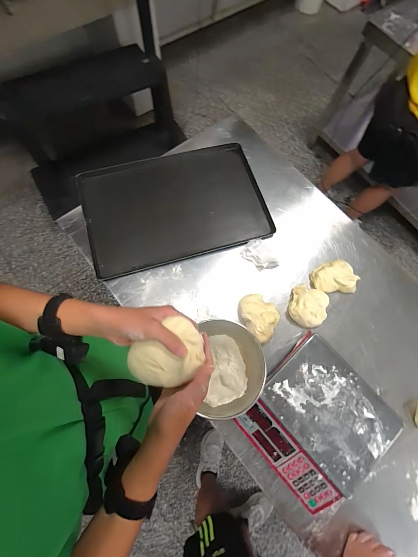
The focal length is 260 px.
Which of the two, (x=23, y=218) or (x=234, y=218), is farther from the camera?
(x=23, y=218)

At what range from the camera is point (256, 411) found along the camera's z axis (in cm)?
63.7

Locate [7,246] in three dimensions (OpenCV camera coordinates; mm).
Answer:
(-1170, -185, 1492)

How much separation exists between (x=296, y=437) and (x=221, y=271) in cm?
48.3

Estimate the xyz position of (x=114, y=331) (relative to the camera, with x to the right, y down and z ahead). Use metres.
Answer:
(-0.135, 0.076, 0.364)

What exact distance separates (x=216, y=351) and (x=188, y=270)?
259 mm

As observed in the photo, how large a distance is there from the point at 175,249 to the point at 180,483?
1181 millimetres

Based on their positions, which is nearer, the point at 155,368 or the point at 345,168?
the point at 155,368

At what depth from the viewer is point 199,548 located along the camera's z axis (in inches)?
28.96

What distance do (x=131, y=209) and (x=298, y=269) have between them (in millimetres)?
587

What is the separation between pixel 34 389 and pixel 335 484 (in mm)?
640

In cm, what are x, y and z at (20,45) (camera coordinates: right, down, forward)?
(-93.5, -115.7, 127.3)

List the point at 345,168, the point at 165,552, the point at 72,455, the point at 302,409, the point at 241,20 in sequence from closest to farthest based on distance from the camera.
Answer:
1. the point at 72,455
2. the point at 302,409
3. the point at 165,552
4. the point at 345,168
5. the point at 241,20

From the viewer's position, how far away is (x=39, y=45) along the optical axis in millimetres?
1266

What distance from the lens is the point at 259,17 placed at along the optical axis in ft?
6.80

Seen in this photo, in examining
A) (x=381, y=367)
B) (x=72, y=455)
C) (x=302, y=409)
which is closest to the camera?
(x=72, y=455)

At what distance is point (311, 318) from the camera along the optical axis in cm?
74.6

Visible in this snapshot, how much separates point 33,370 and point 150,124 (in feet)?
6.14

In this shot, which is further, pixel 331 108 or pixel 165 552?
pixel 331 108

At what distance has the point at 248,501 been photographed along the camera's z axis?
121.8 cm

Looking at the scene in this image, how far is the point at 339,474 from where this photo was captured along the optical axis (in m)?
0.57

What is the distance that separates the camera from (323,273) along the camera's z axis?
789 mm

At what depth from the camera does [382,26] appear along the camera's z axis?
1.18 meters
